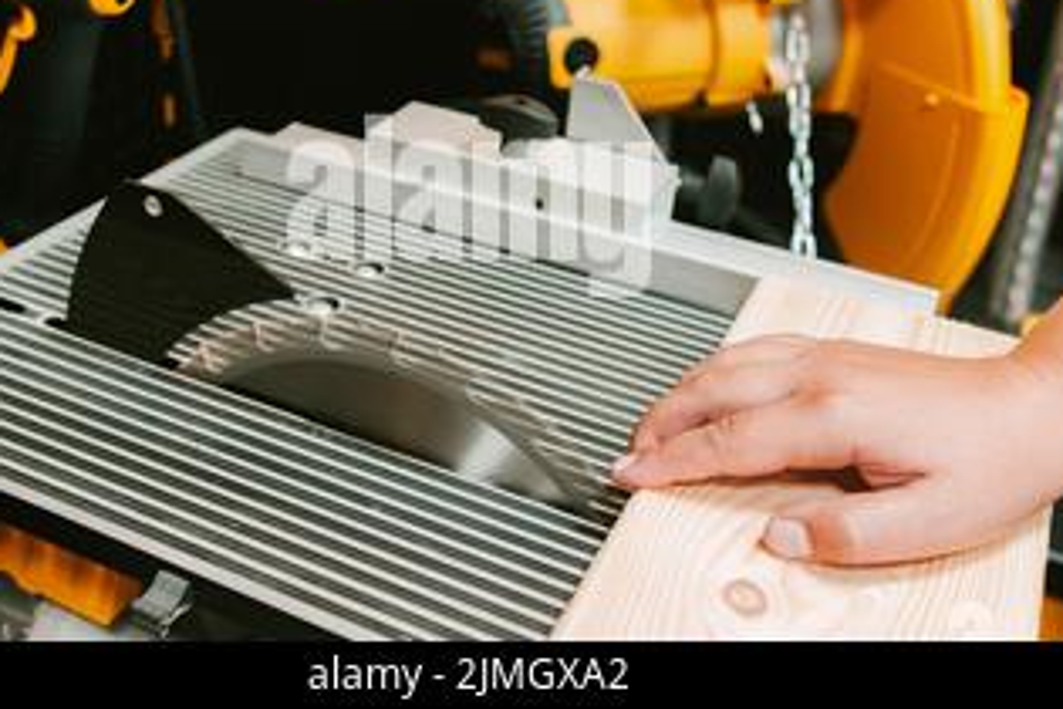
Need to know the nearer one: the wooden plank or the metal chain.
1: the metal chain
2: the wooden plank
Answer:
2
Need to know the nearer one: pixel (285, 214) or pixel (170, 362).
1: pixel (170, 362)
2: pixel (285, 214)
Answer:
1
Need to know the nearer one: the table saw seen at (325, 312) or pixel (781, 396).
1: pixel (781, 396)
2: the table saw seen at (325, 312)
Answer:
1
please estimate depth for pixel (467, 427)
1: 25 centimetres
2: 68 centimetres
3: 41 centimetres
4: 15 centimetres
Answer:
2
